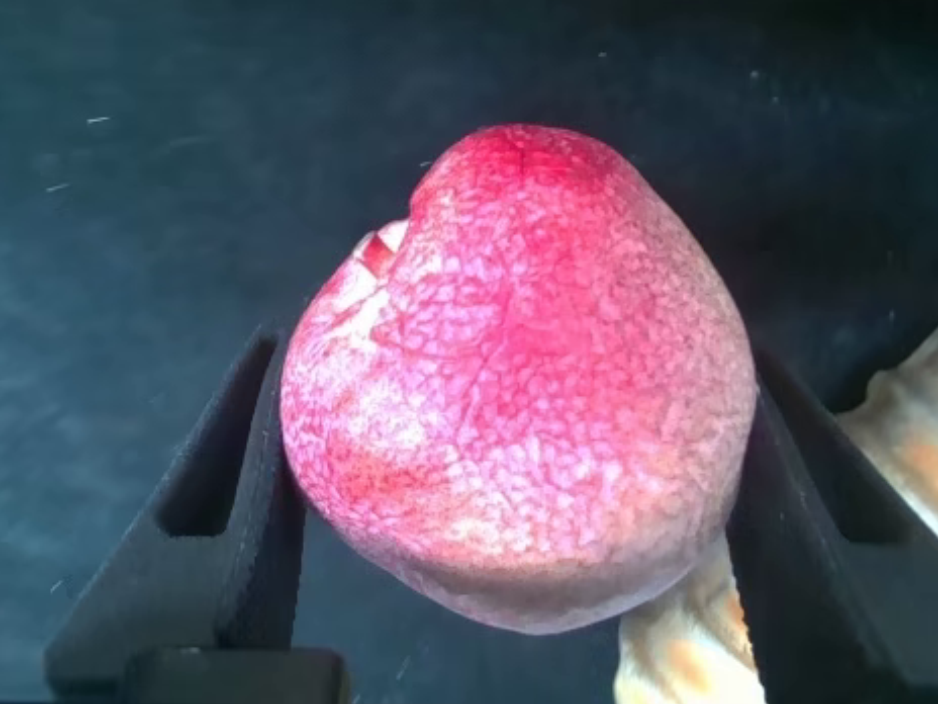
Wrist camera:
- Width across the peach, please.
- Approx. 6.4 centimetres
